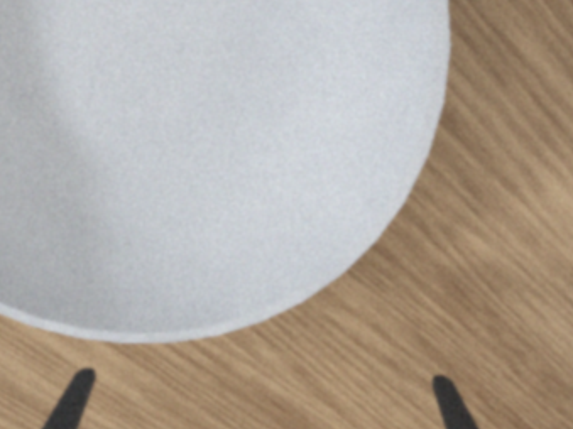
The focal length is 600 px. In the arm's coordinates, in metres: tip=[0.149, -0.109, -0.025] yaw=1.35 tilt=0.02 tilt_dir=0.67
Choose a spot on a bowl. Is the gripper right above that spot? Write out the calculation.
Bowl: at (112, 92)
Where the gripper would land: (264, 268)
Error right in the picture ≈ -0.039 m
Error up in the picture ≈ 0.055 m
Picture right, in the arm's axes = (cos(yaw), sin(yaw)) = (cos(1.35), sin(1.35)) = (0.219, 0.976)
Picture up, in the arm's axes = (-sin(yaw), cos(yaw)) = (-0.976, 0.219)
Move = error right × picture right + error up × picture up = -0.039 × (0.219, 0.976) + 0.055 × (-0.976, 0.219) = (-0.062, -0.026) m
Goal = tip + move = (0.149, -0.109) + (-0.062, -0.026) = (0.087, -0.135) m
Length of the move = √((-0.062)² + (-0.026)²) = 0.067 m
Lined up (within 0.02 m)? 0.067 ≥ 0.02, so no
